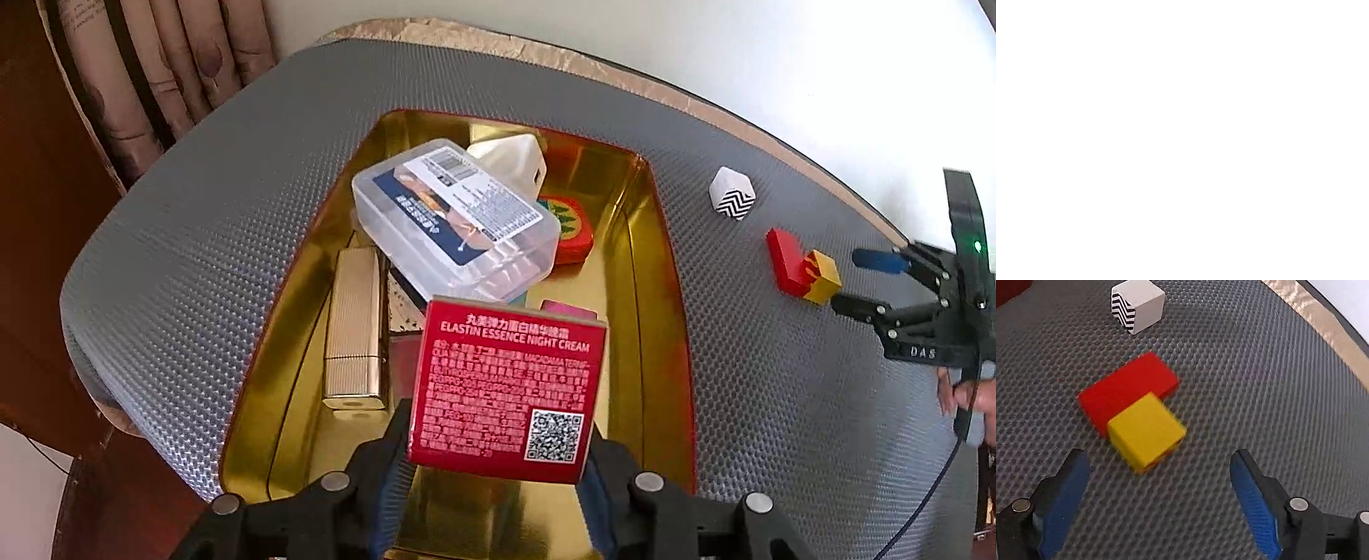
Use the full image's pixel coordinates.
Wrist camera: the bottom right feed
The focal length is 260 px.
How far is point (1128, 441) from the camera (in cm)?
13.4
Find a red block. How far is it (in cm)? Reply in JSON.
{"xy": [1128, 386], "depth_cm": 16.7}
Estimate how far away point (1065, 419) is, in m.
0.168
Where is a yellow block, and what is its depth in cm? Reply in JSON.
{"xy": [1147, 431], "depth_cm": 13.9}
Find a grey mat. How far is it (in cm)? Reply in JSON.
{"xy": [1203, 521], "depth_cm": 14.8}
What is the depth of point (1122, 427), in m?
0.138
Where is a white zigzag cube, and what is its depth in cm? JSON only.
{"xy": [1138, 305], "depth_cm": 19.0}
